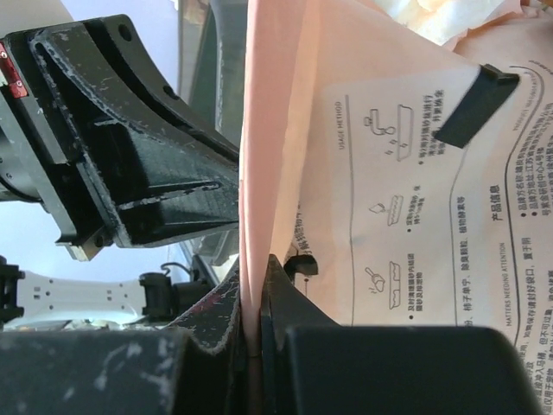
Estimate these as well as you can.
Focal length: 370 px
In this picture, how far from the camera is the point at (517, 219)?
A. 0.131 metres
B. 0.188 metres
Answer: B
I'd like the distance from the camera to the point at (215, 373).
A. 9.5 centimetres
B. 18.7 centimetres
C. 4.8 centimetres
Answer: C
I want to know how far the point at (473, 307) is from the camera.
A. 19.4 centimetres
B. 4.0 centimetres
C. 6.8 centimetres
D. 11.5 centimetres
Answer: A
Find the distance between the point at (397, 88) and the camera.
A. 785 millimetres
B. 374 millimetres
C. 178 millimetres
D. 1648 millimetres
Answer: C
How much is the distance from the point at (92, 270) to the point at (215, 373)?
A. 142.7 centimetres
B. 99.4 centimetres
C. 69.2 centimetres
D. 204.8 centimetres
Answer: B
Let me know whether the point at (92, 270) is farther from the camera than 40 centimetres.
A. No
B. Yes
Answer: B
